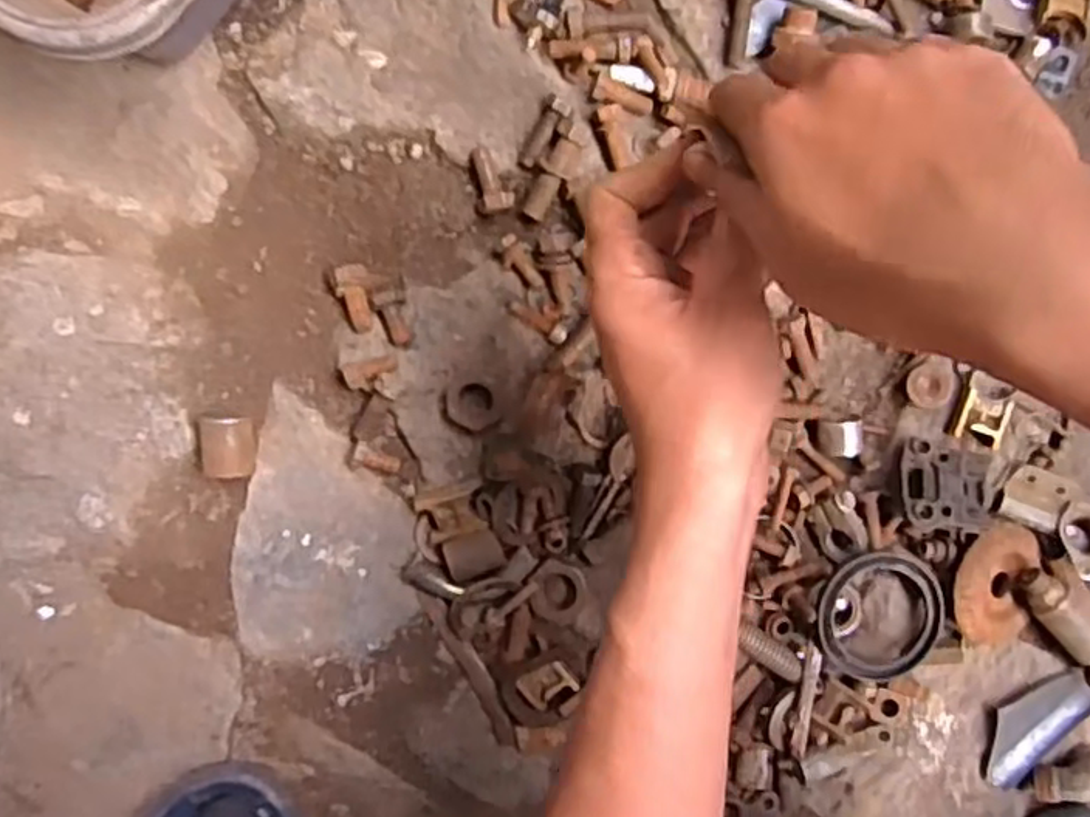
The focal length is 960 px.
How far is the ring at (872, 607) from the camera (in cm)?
54.6
